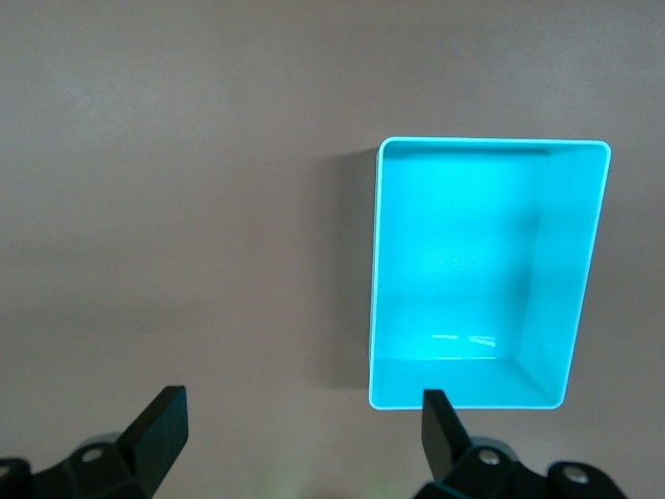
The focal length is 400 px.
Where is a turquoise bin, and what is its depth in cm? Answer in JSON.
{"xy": [485, 222], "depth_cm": 52.8}
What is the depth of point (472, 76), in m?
0.479
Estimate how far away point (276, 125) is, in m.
0.492
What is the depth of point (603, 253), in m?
0.539
